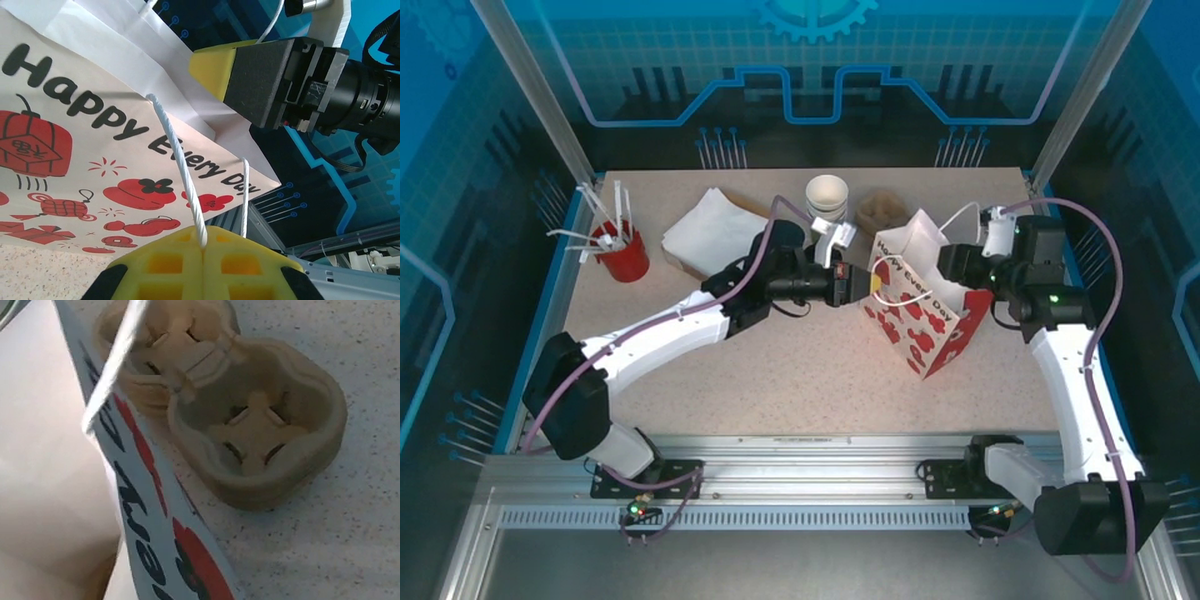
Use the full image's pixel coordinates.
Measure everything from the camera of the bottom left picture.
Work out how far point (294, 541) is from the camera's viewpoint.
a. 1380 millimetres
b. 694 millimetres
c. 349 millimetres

c

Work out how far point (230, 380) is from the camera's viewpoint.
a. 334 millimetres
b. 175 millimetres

a

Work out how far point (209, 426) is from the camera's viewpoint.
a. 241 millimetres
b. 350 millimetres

b

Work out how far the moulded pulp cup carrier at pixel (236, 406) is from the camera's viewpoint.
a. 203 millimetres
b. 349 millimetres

b

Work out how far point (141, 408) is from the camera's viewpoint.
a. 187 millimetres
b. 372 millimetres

b

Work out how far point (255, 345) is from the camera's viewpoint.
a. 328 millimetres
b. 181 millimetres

a

